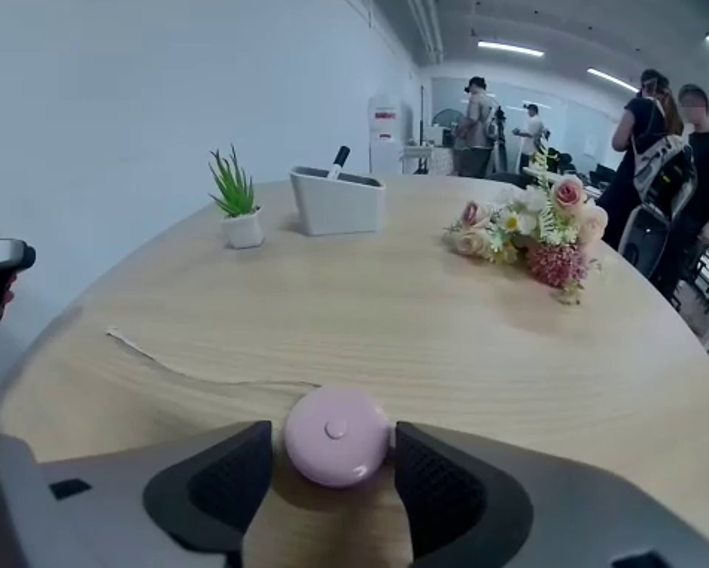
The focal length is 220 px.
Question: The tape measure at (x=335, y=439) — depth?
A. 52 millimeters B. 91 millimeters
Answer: B

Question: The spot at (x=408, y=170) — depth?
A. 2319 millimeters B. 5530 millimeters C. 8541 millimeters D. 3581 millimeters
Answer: D

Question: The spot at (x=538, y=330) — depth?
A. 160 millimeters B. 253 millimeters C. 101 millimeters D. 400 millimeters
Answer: A

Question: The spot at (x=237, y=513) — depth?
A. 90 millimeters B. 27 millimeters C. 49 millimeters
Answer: C

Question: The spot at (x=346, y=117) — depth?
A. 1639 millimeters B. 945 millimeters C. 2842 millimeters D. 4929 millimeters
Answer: A

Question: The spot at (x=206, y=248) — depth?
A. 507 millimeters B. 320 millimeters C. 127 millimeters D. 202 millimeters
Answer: B

